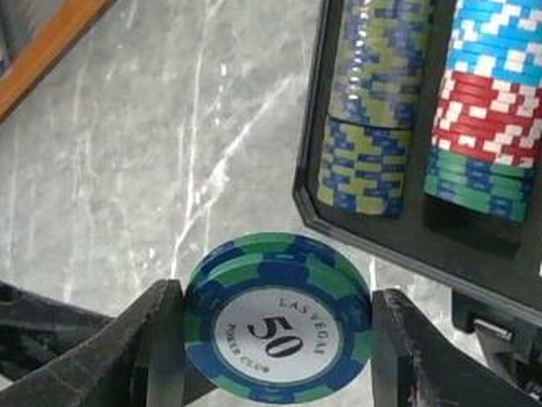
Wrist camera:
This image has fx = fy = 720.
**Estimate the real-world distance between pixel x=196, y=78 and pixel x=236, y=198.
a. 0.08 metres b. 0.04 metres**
a. 0.08 metres

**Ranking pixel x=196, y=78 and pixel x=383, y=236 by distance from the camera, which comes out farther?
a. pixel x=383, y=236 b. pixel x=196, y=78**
b. pixel x=196, y=78

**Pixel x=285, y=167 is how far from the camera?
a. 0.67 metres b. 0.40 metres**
b. 0.40 metres

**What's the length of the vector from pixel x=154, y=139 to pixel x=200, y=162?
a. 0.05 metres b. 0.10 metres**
a. 0.05 metres

